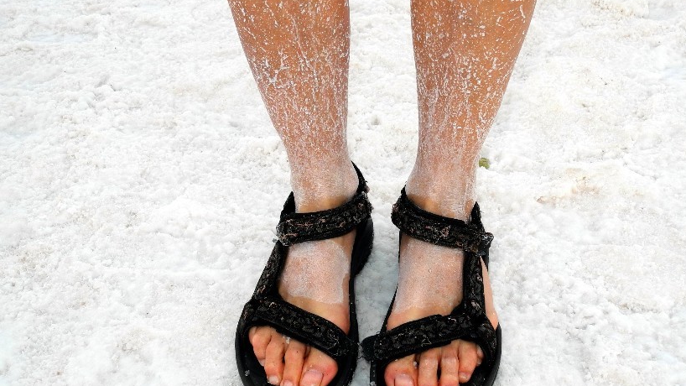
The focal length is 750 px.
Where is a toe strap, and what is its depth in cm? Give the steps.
Position in the image: (430, 336)
Edges: (361, 345), (494, 329)
Apparent span = sqrt((494 - 361)**2 + (345 - 329)**2) = 134 px
Real span ~ 11.0 cm
Distance from the camera = focal length * real span / apparent span = 750 * 11.0 / 134 = 61.6 cm
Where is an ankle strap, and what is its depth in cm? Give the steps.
Position in the image: (442, 227)
Edges: (392, 212), (490, 242)
Apparent span = sqrt((490 - 392)**2 + (242 - 212)**2) = 102 px
Real span ~ 8.7 cm
Distance from the camera = focal length * real span / apparent span = 750 * 8.7 / 102 = 64.0 cm
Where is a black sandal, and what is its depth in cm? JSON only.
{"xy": [302, 319], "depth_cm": 62.4}
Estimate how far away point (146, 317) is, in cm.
69.0
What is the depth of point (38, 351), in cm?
66.6
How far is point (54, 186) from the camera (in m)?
0.812
